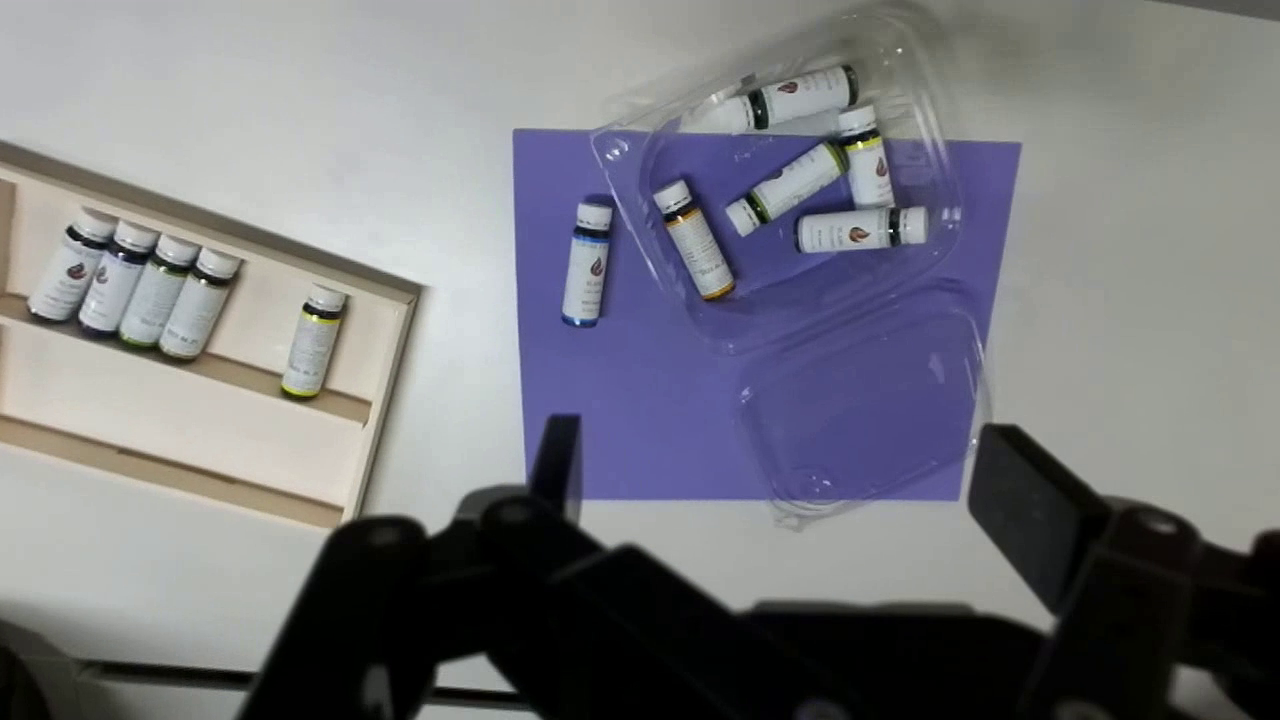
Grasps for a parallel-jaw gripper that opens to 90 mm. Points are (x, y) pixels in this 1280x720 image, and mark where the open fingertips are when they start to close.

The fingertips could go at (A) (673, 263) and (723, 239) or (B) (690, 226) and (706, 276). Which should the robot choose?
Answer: A

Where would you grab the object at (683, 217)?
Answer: [[670, 260], [721, 231]]

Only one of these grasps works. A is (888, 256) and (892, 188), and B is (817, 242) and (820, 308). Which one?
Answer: A

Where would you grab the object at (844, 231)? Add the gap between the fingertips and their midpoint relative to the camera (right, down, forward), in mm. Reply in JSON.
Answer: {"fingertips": [[850, 191], [854, 260]], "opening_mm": 44, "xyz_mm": [132, -86, 462]}

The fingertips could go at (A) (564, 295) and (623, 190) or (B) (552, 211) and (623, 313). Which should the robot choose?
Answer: B

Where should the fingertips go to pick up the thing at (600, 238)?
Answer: [[554, 256], [624, 268]]

